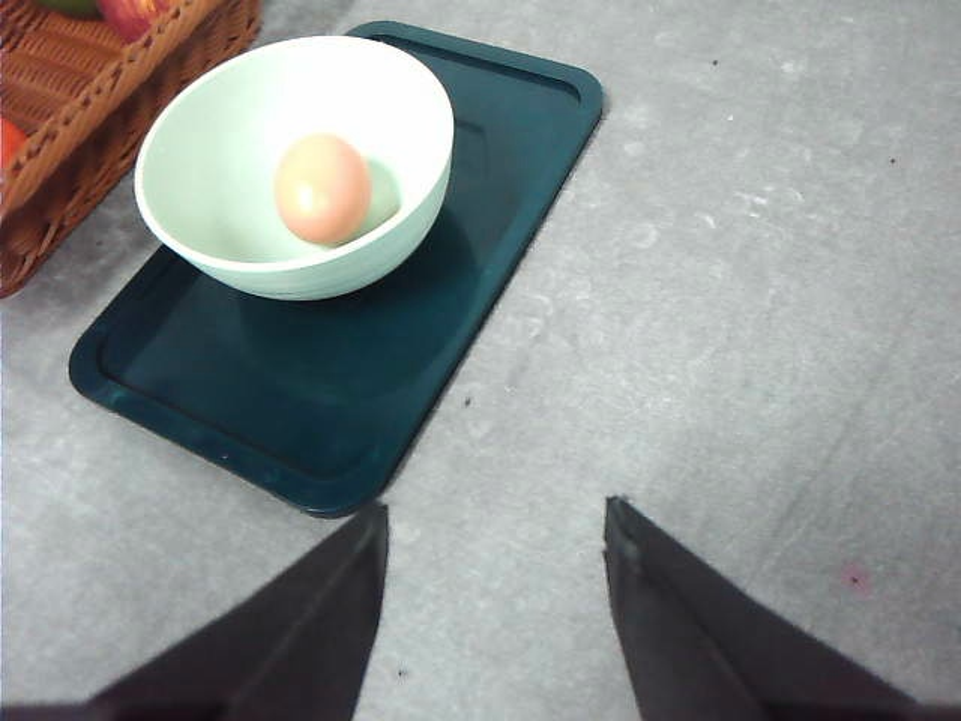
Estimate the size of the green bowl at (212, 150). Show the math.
Real span ~ 13.0 cm
Edge pixels: (135, 168), (449, 168)
Apparent span = 449 - 135 = 314 px
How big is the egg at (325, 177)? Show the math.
Real span ~ 4.9 cm
Edge pixels: (302, 237), (341, 139)
Apparent span = sqrt((341 - 302)**2 + (237 - 139)**2) = 105 px
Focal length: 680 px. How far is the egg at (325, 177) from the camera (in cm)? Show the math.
Distance = focal length * real span / apparent span = 680 * 4.9 / 105 = 31.7 cm
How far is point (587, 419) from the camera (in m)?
0.281
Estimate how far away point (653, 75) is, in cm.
37.5
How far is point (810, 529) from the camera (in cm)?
25.3
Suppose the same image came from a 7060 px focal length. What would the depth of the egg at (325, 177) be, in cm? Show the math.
Distance = focal length * real span / apparent span = 7060 * 4.9 / 105 = 329.5 cm
